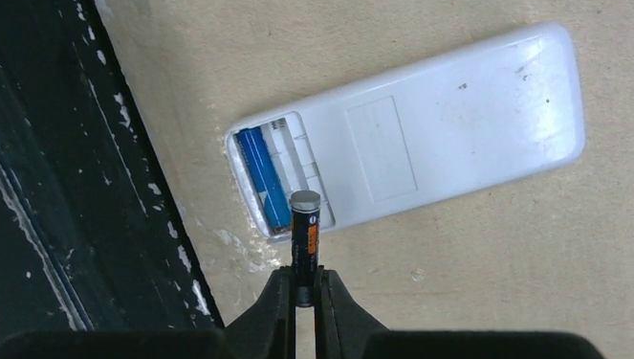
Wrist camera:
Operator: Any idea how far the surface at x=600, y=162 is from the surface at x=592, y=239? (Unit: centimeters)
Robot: 4 centimeters
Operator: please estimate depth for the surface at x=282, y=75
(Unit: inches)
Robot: 7 inches
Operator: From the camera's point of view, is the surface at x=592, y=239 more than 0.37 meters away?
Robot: No
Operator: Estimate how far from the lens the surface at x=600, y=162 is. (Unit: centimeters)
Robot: 17 centimeters
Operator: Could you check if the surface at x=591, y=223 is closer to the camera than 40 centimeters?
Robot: Yes
